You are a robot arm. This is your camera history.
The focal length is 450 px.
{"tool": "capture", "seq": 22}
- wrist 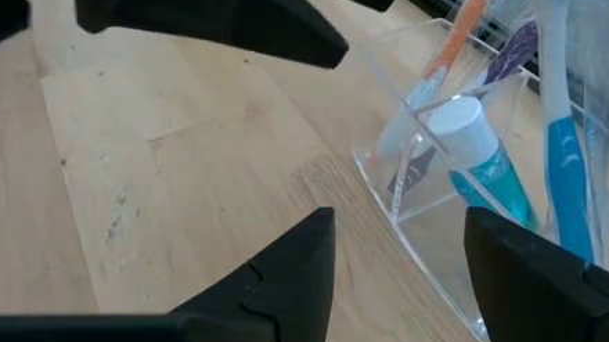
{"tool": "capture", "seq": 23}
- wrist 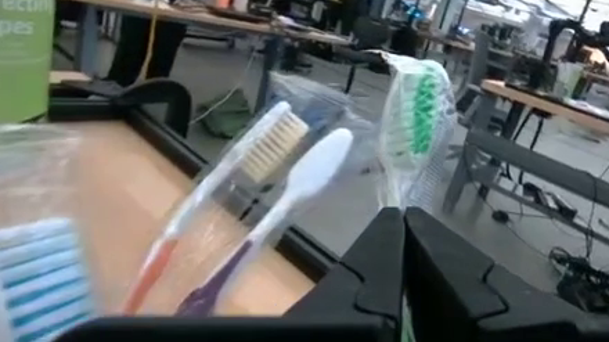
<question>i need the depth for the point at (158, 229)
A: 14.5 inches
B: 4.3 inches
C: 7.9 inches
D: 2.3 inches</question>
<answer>A: 14.5 inches</answer>
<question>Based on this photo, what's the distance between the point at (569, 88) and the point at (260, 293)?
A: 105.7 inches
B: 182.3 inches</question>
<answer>A: 105.7 inches</answer>
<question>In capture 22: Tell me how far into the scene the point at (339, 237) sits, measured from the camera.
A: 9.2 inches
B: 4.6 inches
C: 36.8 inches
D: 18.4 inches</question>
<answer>A: 9.2 inches</answer>
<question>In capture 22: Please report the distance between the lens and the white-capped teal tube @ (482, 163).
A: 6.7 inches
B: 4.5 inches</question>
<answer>A: 6.7 inches</answer>
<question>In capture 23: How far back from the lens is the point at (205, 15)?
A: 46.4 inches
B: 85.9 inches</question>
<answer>B: 85.9 inches</answer>
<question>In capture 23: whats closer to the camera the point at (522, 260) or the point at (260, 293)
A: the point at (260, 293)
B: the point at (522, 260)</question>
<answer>A: the point at (260, 293)</answer>
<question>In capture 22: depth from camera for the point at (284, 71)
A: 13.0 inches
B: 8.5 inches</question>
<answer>A: 13.0 inches</answer>
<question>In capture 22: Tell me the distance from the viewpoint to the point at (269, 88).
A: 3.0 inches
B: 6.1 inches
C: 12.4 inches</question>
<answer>C: 12.4 inches</answer>
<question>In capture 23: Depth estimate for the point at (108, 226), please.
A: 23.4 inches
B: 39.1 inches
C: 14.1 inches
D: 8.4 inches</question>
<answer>C: 14.1 inches</answer>
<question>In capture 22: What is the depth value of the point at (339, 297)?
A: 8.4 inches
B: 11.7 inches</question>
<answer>A: 8.4 inches</answer>
